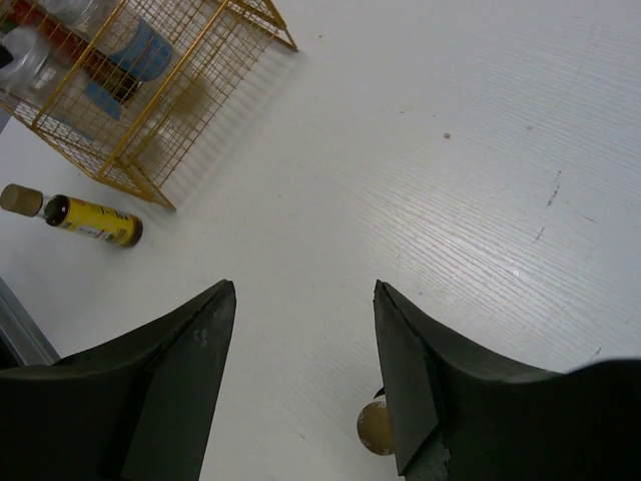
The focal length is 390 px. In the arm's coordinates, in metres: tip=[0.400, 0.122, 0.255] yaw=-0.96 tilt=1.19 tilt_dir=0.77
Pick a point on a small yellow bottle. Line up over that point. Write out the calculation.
Small yellow bottle: at (65, 212)
Going straight down, the gripper lands at: (409, 328)
Error right in the picture: about -0.345 m
Error up in the picture: about 0.122 m
Picture right, in the arm's axes = (cos(yaw), sin(yaw)) = (cos(-0.96), sin(-0.96)) = (0.574, -0.819)
Picture up, in the arm's axes = (-sin(yaw), cos(yaw)) = (0.819, 0.574)
Move = error right * picture right + error up * picture up = -0.345 * (0.574, -0.819) + 0.122 * (0.819, 0.574) = (-0.098, 0.353) m
Target = tip + move = (0.400, 0.122) + (-0.098, 0.353) = (0.302, 0.475) m
Length of the move = sqrt((-0.098)^2 + 0.353^2) = 0.366 m
Lined up before the move (within 0.02 m)? 0.366 >= 0.02, so no
